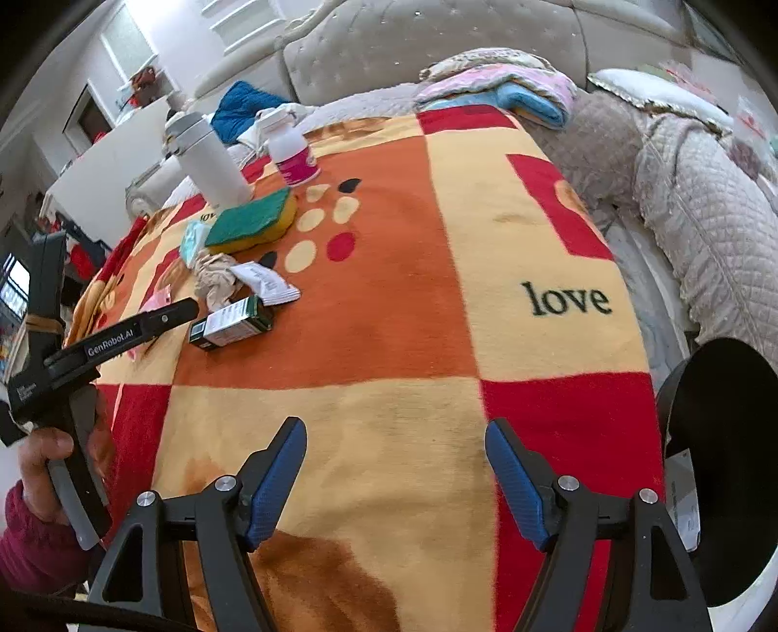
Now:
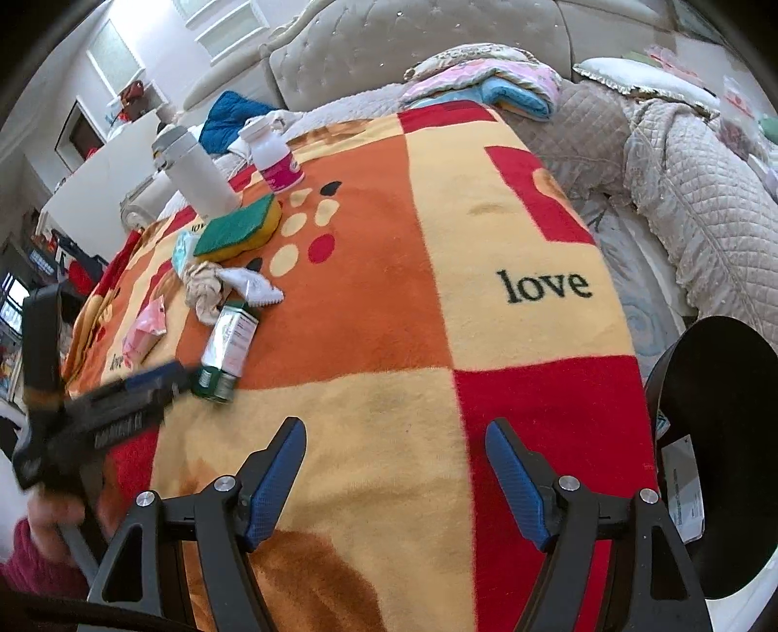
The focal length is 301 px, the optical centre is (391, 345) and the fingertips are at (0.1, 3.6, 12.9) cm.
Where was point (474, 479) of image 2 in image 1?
[498, 488]
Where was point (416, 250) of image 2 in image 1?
[441, 255]
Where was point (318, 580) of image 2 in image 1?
[336, 587]
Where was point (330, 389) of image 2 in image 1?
[350, 394]
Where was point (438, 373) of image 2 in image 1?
[464, 383]
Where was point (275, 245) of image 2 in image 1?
[291, 240]
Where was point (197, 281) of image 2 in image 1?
[210, 271]
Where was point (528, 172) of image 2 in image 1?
[551, 184]
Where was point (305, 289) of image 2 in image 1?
[323, 288]
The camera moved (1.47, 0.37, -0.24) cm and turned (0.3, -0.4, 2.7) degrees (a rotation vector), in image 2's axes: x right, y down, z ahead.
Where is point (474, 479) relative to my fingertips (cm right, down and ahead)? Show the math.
Same point in image 1: (498, 488)
Lens distortion: too large to triangulate
Depth ~ 11.5 cm
Right of the camera ~ 3.5 cm
Down from the camera ~ 5.7 cm
From the fingertips = (right, down, depth) - fingertips = (3.5, 5.7, 11.5) - (0.1, 3.6, 12.9) = (3.4, 2.1, -1.4) cm
Between the fingers? maybe
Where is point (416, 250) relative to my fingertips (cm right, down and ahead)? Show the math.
Same point in image 1: (441, 255)
Lens distortion: small
With the camera's turn undone = (441, 255) rotated by (-0.3, 0.4, -2.7) degrees = (439, 254)
Parallax in x = 439 - 416 = 23 px
Pixels from centre = 439 - 391 = 48 px
Depth = (focal length * move right - pixels from centre * move ahead) / parallax = (301 * 1.47 - 48 * (-0.24)) / 23 = (442.47 - (-11.52)) / 23 = 453.99 / 23 = 19.7 cm
Right of the camera ~ 1.7 cm
Down from the camera ~ -6.5 cm
From the fingertips = (right, down, depth) - fingertips = (1.7, -6.5, 19.7) - (0.1, 3.6, 12.9) = (1.6, -10.1, 6.8) cm
Between the fingers? no
